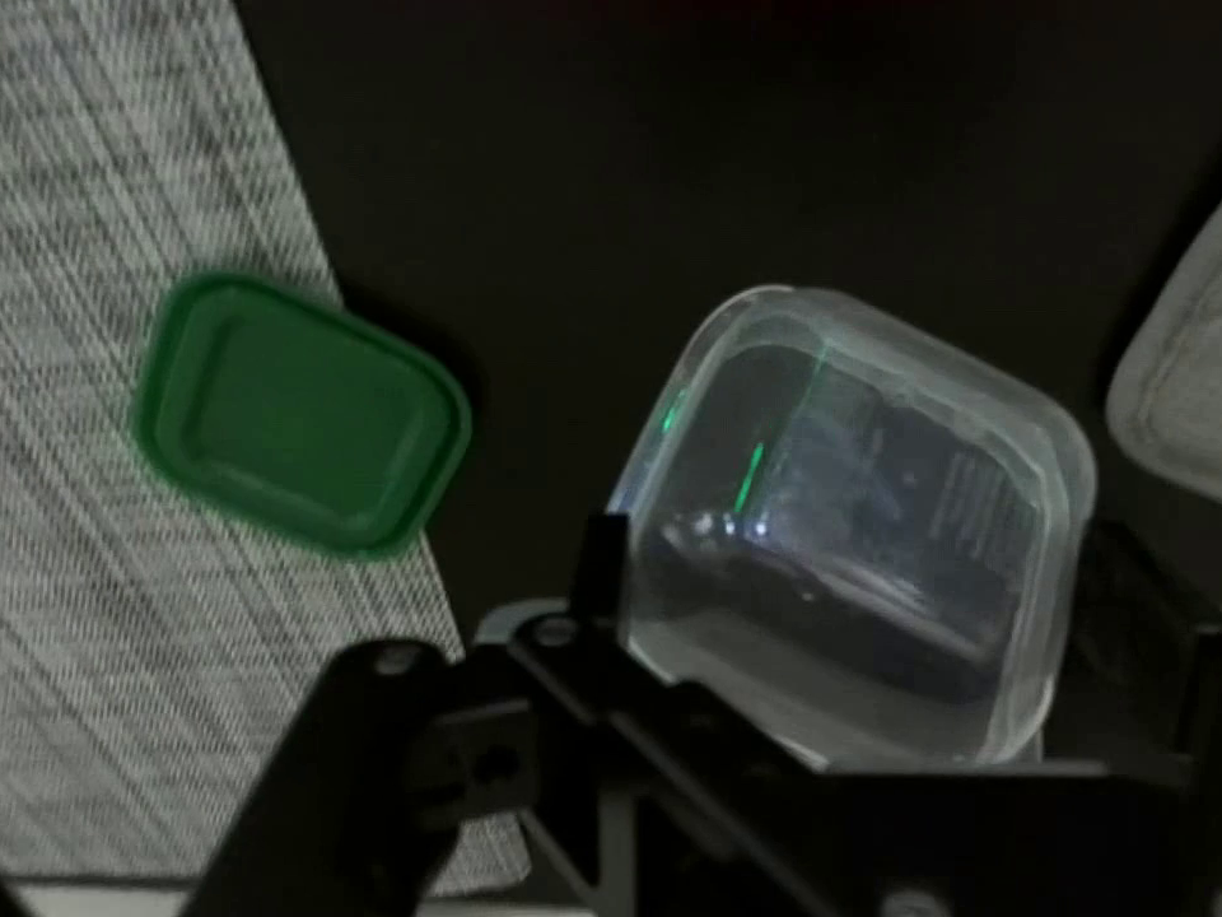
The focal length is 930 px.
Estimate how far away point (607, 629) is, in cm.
12.5
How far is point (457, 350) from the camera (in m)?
0.27
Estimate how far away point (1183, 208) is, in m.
0.23
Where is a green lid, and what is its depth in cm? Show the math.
Position in the image: (298, 415)
Opposite edges: (147, 356), (449, 478)
Apparent span = sqrt((449 - 147)^2 + (478 - 356)^2) = 326 px
Real span ≈ 9.2 cm
Distance = focal length * real span / apparent span = 930 * 9.2 / 326 = 26.2 cm
